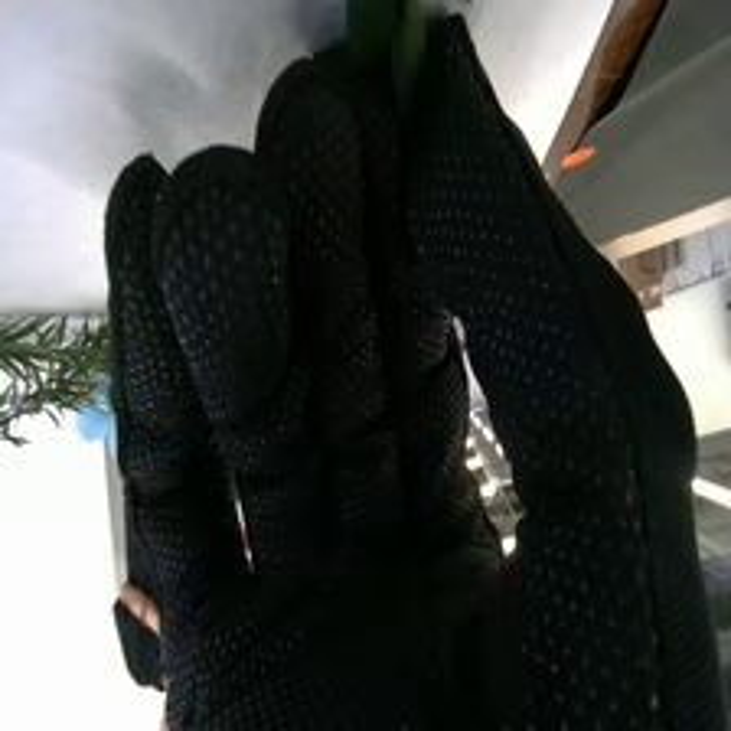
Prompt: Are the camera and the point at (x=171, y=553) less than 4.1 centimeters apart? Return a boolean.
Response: False

